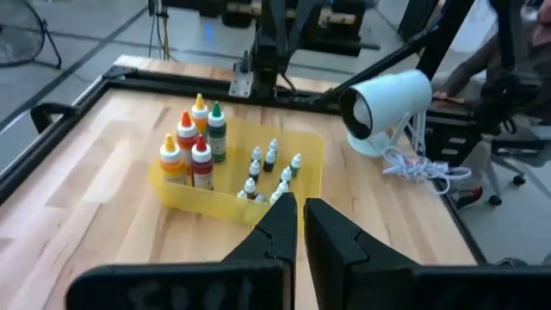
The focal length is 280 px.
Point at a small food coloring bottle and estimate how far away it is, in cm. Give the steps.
Location: (201, 155)
Edges: (191, 162), (212, 162)
Apparent size = 212 - 191 = 21 px
Actual size ≈ 3.1 cm
Distance from the camera = focal length * actual size / apparent size = 280 * 3.1 / 21 = 41.3 cm
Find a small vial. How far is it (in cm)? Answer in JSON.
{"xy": [295, 163], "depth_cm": 50.4}
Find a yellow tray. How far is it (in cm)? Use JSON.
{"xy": [217, 203], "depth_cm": 40.5}
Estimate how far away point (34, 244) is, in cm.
36.3
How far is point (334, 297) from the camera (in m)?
0.07
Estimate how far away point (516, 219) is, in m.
1.72
